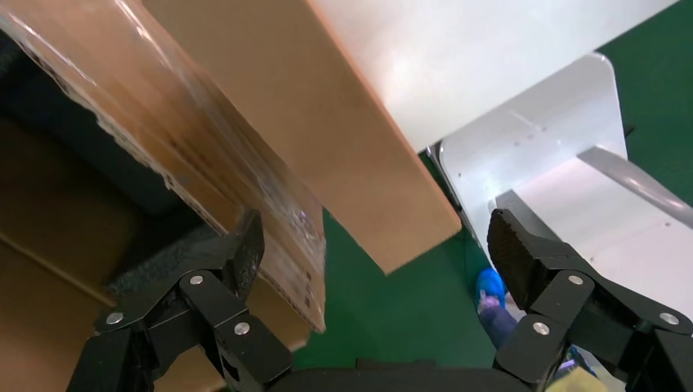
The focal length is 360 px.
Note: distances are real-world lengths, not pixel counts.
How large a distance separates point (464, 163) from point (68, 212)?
0.775 m

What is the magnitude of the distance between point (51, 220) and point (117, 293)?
0.118 meters

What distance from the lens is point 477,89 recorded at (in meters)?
0.417

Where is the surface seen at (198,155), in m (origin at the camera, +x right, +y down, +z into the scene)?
(-0.105, -0.032, 0.252)

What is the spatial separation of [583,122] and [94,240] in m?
1.021

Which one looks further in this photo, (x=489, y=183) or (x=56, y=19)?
(x=489, y=183)

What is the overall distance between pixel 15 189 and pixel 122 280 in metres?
0.157

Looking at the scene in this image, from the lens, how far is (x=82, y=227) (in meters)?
0.454

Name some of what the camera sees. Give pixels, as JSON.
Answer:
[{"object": "small box", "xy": [327, 122]}]

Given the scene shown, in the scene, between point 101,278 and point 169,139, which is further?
point 101,278

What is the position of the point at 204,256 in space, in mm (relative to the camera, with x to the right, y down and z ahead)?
(-48, 19, 121)

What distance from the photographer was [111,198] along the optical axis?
20.03 inches

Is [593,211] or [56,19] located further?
[593,211]

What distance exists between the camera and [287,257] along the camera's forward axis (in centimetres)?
30.8

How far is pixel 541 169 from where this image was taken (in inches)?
36.00

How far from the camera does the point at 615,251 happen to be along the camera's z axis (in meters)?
0.669

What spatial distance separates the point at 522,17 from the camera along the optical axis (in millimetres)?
379

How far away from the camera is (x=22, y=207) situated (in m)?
0.406
